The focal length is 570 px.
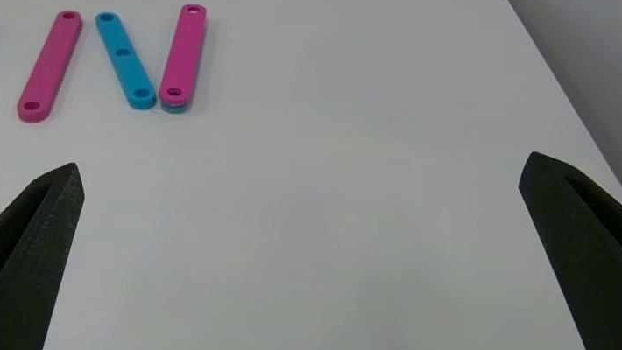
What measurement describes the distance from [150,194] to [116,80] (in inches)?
4.47

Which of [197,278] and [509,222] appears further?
[509,222]

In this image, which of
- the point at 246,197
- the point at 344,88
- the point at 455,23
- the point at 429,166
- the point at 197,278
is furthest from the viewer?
the point at 455,23

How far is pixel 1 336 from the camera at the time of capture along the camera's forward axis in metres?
0.080

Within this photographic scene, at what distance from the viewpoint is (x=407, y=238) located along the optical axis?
1.016 ft

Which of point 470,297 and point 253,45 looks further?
point 253,45

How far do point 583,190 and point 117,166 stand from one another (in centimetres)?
25.6

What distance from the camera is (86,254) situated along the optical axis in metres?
0.263

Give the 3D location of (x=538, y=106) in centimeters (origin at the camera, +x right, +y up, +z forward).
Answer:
(16.6, 5.0, 44.1)

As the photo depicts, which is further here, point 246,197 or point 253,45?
point 253,45

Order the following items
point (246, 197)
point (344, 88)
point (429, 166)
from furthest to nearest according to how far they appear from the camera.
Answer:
point (344, 88), point (429, 166), point (246, 197)

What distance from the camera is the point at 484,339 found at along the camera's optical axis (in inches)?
10.49

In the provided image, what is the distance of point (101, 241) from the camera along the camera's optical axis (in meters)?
0.270

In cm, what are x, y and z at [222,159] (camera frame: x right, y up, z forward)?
(-5.3, 0.9, 33.2)

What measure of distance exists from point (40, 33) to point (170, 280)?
9.75 inches

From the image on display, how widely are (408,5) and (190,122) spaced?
0.909ft

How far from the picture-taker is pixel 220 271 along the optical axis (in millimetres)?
269

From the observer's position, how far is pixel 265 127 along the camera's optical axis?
363 millimetres

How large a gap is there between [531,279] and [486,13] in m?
0.328

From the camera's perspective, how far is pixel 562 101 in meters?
0.452

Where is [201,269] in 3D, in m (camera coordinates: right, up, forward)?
(-0.053, -0.045, 0.269)

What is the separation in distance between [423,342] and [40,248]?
200 millimetres

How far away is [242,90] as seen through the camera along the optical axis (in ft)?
1.278
